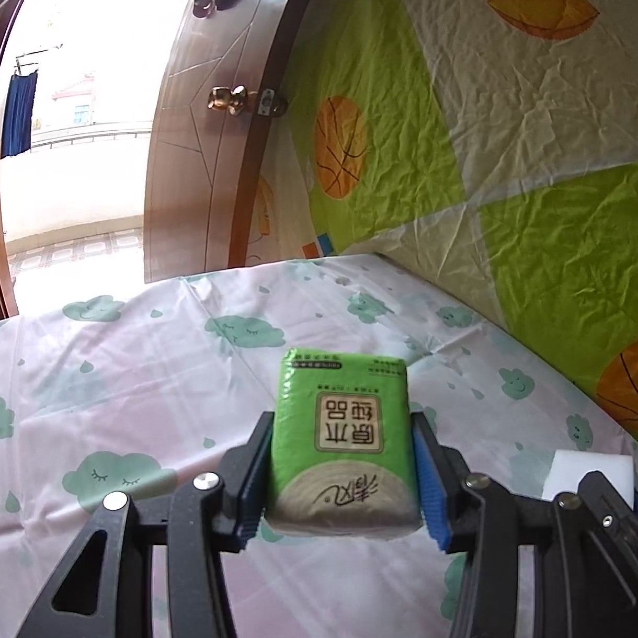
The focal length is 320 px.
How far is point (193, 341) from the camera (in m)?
0.23
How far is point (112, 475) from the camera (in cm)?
12.9
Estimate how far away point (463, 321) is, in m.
0.39
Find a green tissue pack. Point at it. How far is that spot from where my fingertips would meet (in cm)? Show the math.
Where the fingertips would meet: pixel (341, 423), depth ≈ 13.1 cm
Green tissue pack: pixel (341, 445), depth ≈ 9.7 cm
Forward = object depth - fingertip depth = 9.7 - 13.1 = -3.4 cm
Right of the fingertips ≈ 0.0 cm
Down from the fingertips ≈ -0.1 cm
Straight-line distance = √(forward² + right² + down²) = √((-3.4)² + 0.0² + (-0.1)²) = 3.4 cm
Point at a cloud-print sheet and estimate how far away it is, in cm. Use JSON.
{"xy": [82, 401], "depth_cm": 15.5}
